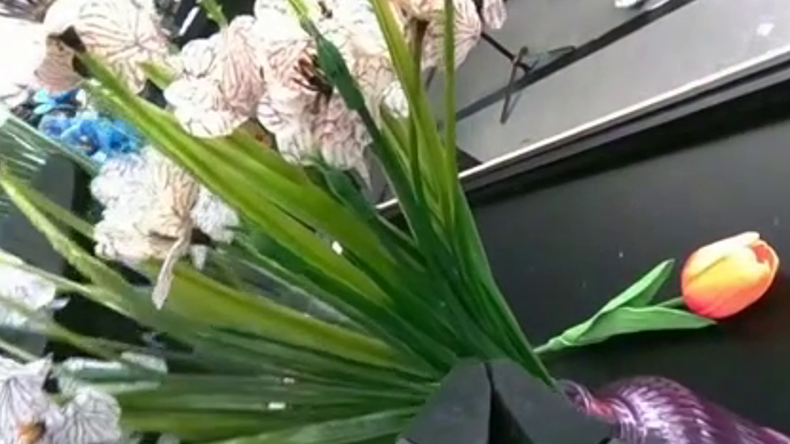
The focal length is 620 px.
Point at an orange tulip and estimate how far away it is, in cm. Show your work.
Position in the image: (732, 268)
Opposite edges: (713, 242), (746, 309)
Size in the image = sqrt((746 - 713)**2 + (309 - 242)**2) = 75 px
True size ~ 3.5 cm
Distance = focal length * true size / size in the image = 620 * 3.5 / 75 = 28.9 cm
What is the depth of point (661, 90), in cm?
174.9
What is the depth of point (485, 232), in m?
0.55
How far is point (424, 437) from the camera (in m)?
0.07
